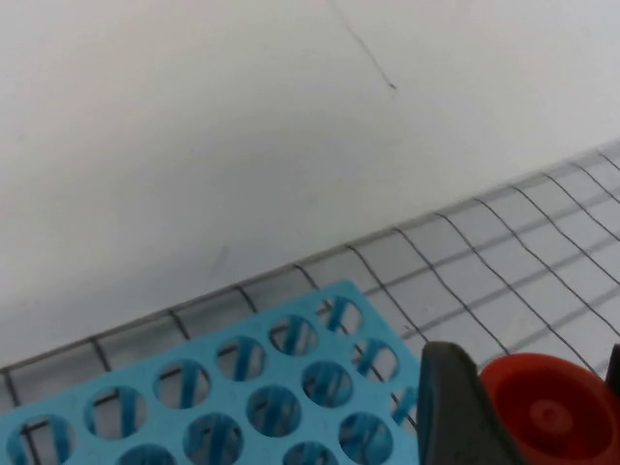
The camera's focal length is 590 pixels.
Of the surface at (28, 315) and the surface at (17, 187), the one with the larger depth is the surface at (28, 315).
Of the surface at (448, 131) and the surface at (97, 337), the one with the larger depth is the surface at (448, 131).
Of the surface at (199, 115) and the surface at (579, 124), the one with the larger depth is the surface at (579, 124).
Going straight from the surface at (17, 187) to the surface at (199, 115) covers 8.6 centimeters.
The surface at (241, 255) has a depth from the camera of 38.7 centimeters.
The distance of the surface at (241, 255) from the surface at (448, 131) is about 17.3 centimeters.
